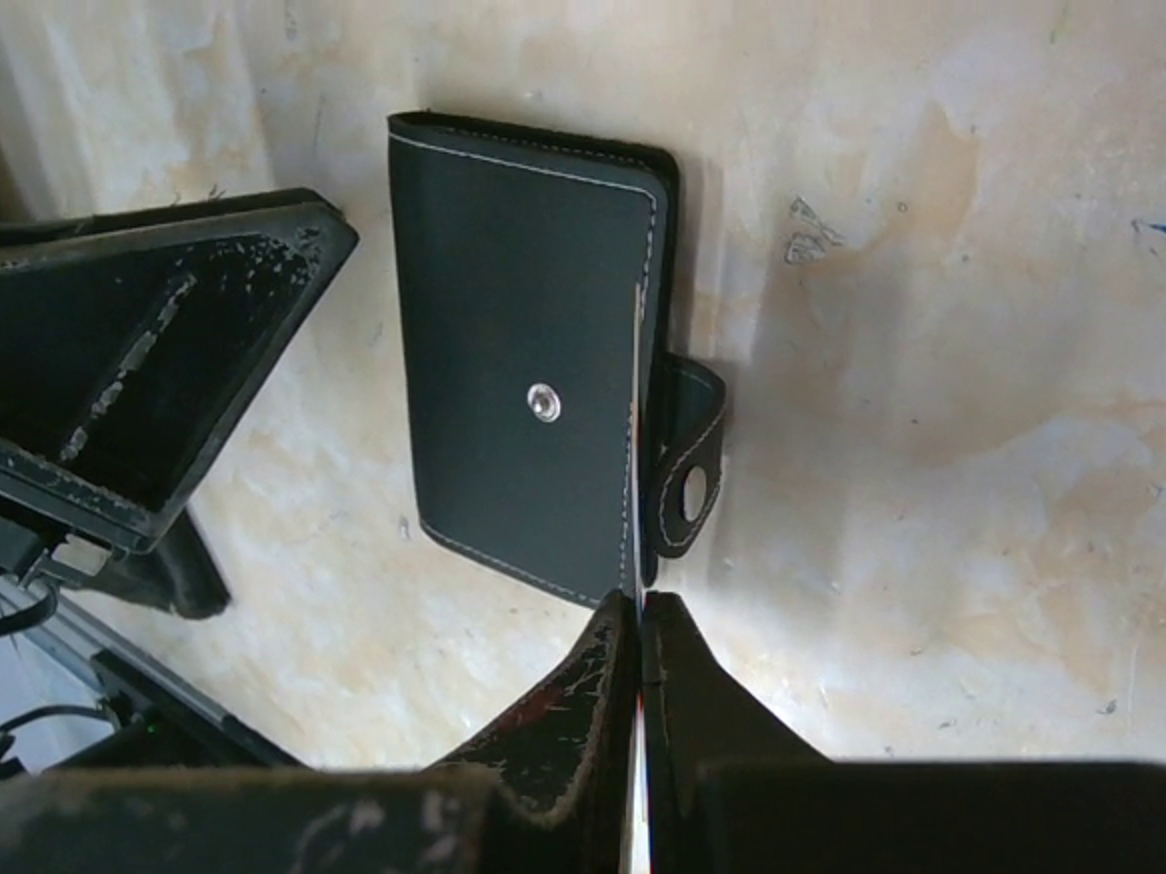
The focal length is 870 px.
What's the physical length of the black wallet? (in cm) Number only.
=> 10.5
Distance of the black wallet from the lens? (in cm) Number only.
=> 18.7
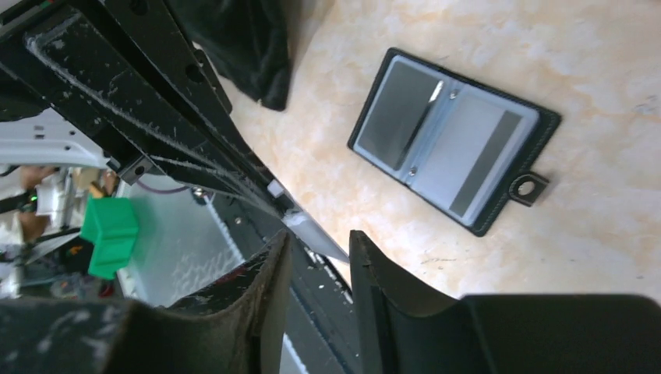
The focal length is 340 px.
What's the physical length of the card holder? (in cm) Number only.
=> 17.0
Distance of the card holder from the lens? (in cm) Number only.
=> 26.7
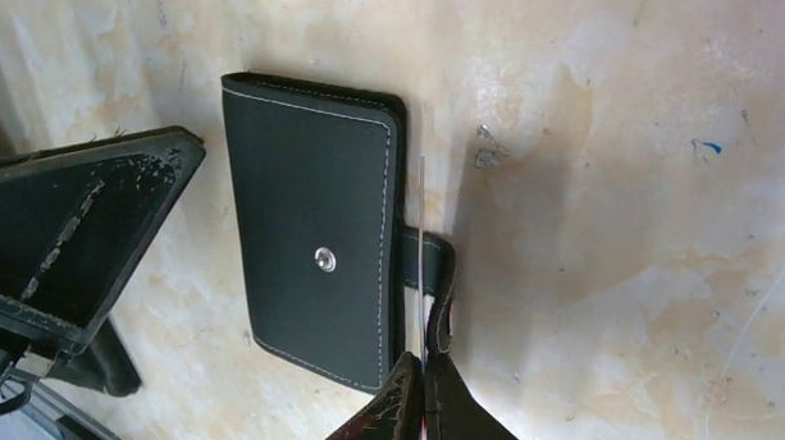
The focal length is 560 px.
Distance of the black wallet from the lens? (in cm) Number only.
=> 16.9
